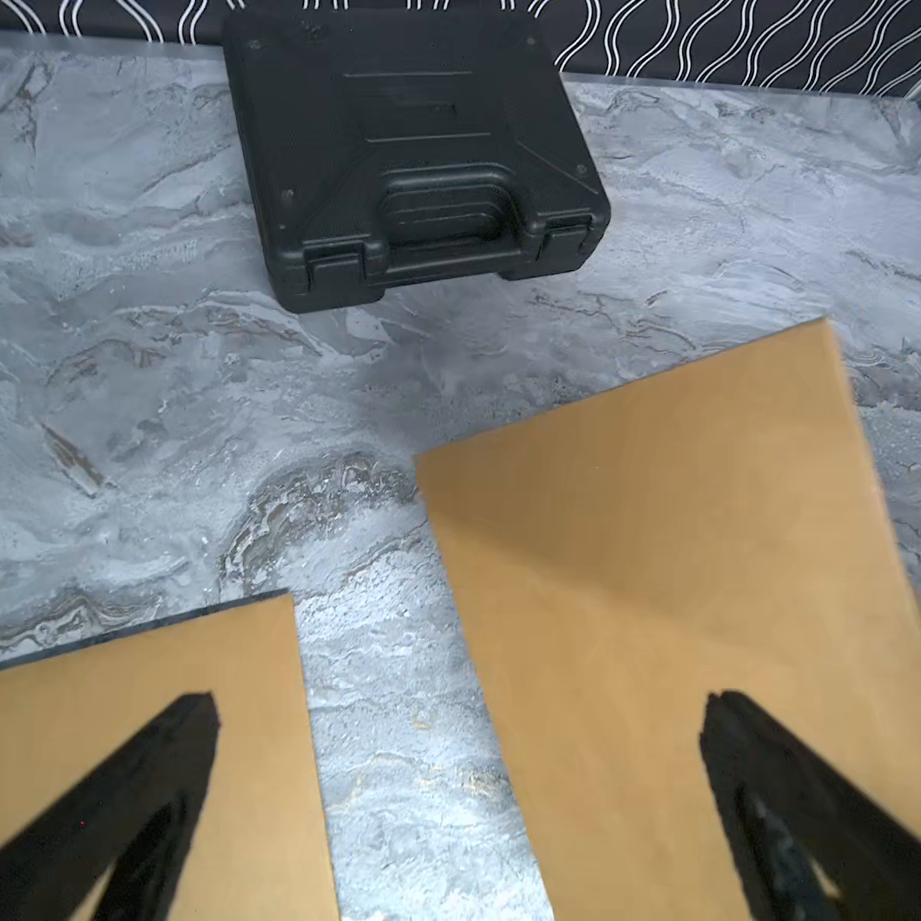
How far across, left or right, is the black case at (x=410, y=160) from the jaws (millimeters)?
Left: 35 millimeters

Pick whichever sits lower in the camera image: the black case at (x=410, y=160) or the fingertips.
The fingertips

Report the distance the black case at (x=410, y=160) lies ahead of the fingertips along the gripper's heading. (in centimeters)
30.0 centimeters

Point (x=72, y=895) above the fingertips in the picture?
No

